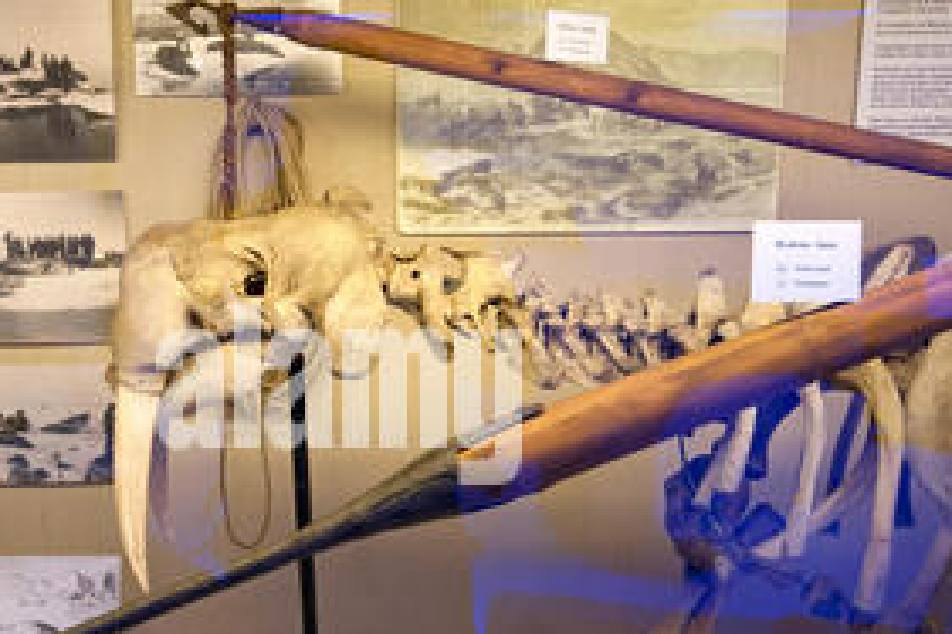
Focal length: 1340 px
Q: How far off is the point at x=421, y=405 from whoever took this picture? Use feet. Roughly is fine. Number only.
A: 6
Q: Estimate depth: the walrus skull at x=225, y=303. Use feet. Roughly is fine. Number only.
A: 5
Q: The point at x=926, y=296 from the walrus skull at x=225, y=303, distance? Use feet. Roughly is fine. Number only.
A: 3
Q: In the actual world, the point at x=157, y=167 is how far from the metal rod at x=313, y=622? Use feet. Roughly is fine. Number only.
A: 2
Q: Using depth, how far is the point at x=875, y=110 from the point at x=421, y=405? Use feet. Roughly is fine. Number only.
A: 2
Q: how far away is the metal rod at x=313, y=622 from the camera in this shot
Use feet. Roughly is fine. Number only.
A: 6
